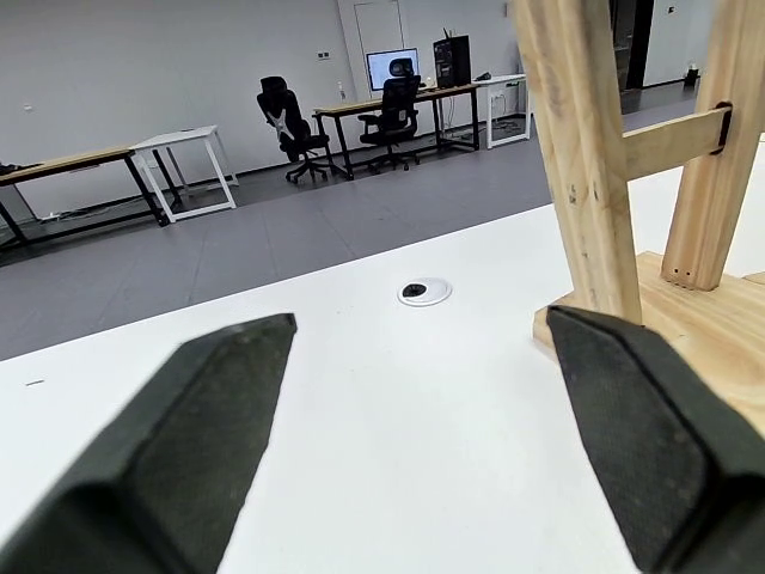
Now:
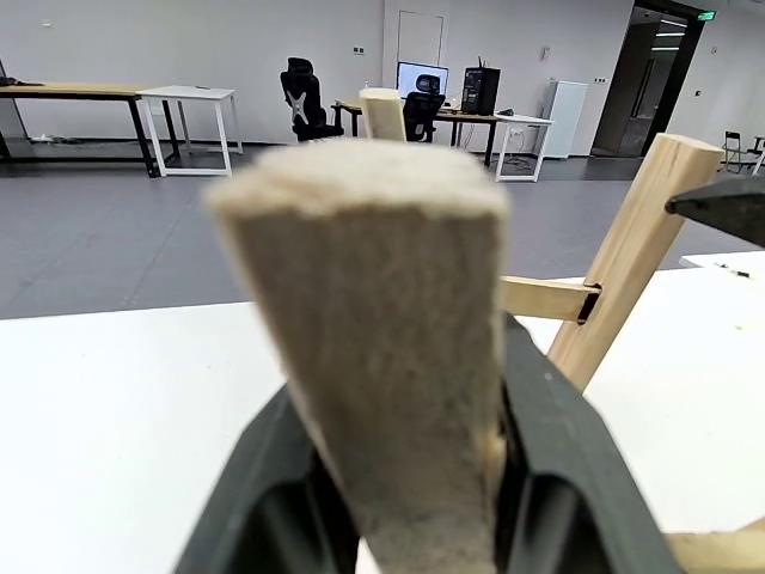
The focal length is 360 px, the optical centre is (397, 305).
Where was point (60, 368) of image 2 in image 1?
hidden
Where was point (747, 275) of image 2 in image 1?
out of view
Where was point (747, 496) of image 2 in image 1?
out of view
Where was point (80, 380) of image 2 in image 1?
hidden
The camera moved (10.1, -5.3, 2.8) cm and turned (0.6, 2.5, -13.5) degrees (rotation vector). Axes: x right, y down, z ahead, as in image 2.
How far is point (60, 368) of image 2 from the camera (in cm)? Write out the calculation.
In image 1: hidden, so can't triangulate
Estimated depth ≈ 32.0 cm
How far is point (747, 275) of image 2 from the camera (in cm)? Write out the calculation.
In image 1: out of view, so can't triangulate
Estimated depth ≈ 61.5 cm
